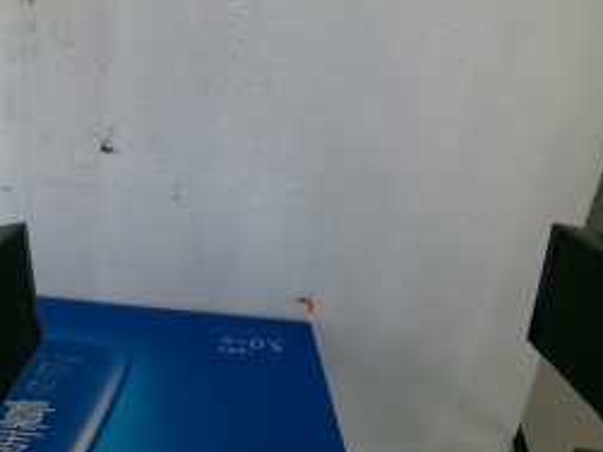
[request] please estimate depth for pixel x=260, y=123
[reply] about 25.9 cm
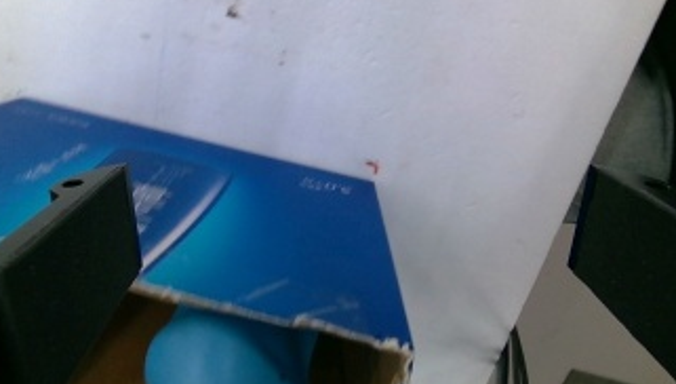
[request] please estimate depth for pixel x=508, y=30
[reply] about 28.6 cm
